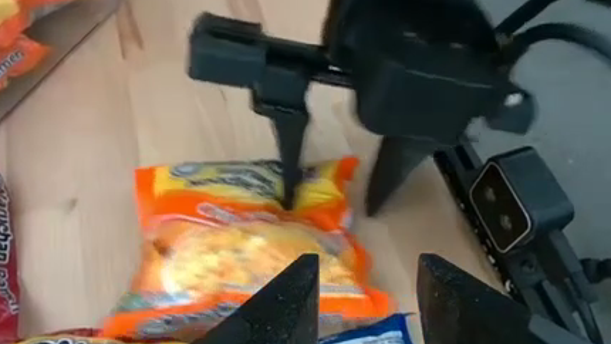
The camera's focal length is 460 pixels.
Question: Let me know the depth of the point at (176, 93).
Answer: About 35.9 centimetres.

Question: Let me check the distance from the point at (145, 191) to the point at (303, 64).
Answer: About 13.2 centimetres.

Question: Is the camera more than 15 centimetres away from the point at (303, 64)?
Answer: Yes.

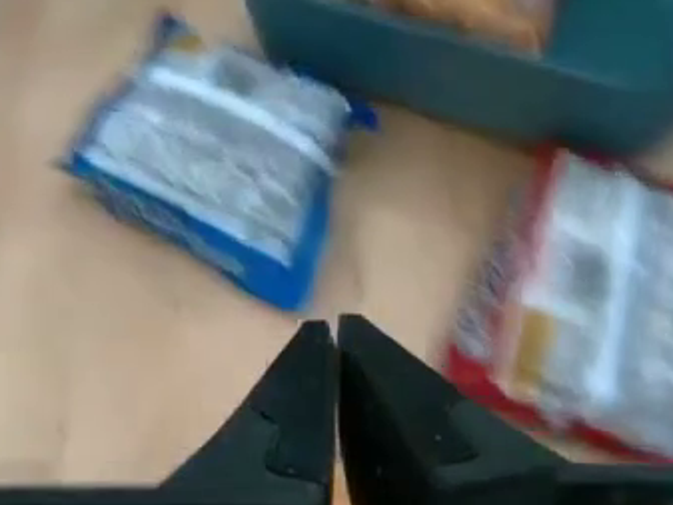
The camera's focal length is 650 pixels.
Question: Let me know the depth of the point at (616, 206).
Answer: About 30.8 centimetres.

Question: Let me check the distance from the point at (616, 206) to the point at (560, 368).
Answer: About 8.5 centimetres.

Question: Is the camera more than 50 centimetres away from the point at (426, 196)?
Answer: No.

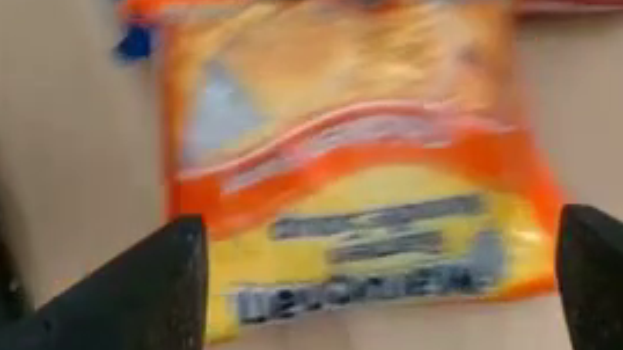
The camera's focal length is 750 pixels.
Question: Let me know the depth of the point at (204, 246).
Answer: About 10.0 centimetres.

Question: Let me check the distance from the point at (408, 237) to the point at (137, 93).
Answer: About 11.5 centimetres.

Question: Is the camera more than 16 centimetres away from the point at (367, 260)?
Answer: Yes.

